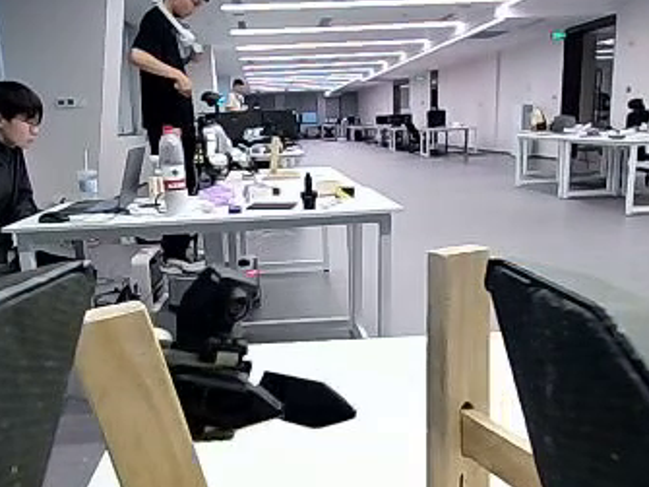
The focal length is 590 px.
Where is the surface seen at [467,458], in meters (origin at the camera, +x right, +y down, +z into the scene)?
(0.082, 0.124, 0.347)

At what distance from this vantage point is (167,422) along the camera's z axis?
0.929 ft

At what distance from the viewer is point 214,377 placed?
1.108ft

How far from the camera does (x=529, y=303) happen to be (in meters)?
0.087

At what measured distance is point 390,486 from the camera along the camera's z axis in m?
0.522

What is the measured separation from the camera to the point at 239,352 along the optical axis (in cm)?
36.1

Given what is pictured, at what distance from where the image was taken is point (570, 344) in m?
0.076

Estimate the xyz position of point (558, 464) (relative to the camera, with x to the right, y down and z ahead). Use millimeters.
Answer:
(30, 29, 80)

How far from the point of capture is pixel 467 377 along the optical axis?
0.339m

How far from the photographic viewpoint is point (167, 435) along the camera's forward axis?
0.284 metres

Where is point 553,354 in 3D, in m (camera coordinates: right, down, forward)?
(0.030, 0.015, 0.080)

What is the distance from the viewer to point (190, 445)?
11.45 inches

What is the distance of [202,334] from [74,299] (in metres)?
0.270
